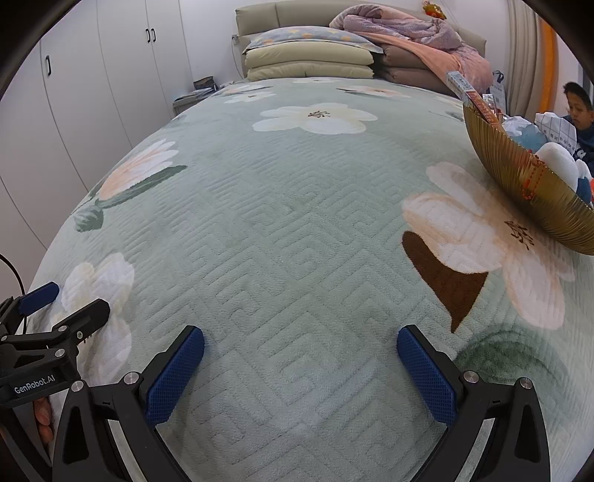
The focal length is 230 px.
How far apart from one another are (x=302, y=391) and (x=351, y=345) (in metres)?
0.03

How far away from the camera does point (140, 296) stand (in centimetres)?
11.9

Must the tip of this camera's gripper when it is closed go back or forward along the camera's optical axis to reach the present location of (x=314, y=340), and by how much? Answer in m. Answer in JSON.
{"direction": "back", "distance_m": 0.030}

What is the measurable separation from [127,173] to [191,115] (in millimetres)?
280

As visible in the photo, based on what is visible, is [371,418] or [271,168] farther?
[271,168]

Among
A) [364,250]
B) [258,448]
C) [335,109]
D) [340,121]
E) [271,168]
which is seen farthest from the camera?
[335,109]

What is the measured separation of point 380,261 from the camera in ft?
0.41

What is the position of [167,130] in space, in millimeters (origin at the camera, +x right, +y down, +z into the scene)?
(-276, -278, 365)

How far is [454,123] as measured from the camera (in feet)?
1.06

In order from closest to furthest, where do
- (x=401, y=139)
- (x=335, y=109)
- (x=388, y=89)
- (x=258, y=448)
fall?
(x=258, y=448), (x=401, y=139), (x=335, y=109), (x=388, y=89)

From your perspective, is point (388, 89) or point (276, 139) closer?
point (276, 139)

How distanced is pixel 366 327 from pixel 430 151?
9.32 inches

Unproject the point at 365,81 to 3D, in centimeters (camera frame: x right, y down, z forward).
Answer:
(27.2, -74.8, 69.4)

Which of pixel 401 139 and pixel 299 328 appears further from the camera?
pixel 401 139

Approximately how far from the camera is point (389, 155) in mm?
205

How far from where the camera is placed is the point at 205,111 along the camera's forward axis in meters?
0.42

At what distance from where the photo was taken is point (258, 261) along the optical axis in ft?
0.43

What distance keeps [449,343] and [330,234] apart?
93 mm

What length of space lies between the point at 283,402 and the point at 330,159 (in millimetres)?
197

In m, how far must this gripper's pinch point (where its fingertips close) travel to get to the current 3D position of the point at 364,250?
0.06

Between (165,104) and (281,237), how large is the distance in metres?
1.70

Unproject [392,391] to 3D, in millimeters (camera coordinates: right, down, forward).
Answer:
(40, 56, 81)

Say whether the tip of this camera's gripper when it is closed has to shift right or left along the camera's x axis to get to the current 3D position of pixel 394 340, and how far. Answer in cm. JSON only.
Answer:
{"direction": "right", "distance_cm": 4.4}

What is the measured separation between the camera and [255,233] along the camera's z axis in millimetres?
144

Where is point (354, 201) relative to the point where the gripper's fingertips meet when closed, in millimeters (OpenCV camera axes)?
(39, -81, 28)

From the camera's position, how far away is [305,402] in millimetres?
82

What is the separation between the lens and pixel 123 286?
12.5cm
